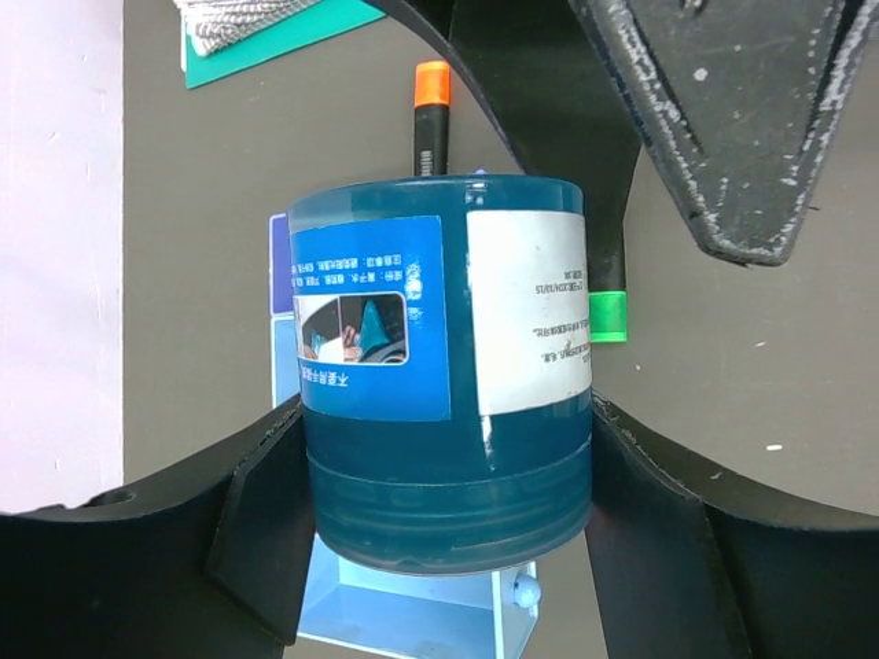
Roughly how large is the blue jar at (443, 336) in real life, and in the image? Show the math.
Actual size ≈ 7.1 cm
Edges: (434, 178), (458, 572)
Size in the image = √((458 − 434)² + (572 − 178)²) = 395 px
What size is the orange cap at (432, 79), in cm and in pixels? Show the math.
Actual size ≈ 3.2 cm
Edges: (432, 61), (432, 103)
Size in the image = 103 − 61 = 42 px
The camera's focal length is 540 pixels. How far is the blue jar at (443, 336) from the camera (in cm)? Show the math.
Depth = focal length × actual size / size in the image = 540 × 7.1 / 395 = 9.7 cm
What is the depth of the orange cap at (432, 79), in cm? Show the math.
Depth = focal length × actual size / size in the image = 540 × 3.2 / 42 = 41.1 cm
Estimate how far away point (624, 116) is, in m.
0.15
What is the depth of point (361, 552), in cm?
10.2
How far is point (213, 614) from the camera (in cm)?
7.9
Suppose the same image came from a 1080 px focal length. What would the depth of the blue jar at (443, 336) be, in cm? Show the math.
Depth = focal length × actual size / size in the image = 1080 × 7.1 / 395 = 19.4 cm
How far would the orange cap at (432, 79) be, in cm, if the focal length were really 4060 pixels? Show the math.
Depth = focal length × actual size / size in the image = 4060 × 3.2 / 42 = 309.3 cm
